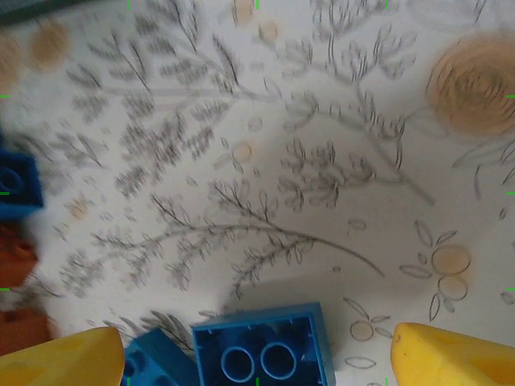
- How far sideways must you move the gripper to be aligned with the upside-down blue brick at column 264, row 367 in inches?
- 0.1 in to the right
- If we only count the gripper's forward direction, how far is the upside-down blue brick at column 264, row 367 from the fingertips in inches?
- 0.7 in
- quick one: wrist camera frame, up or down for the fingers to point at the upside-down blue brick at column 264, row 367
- Down
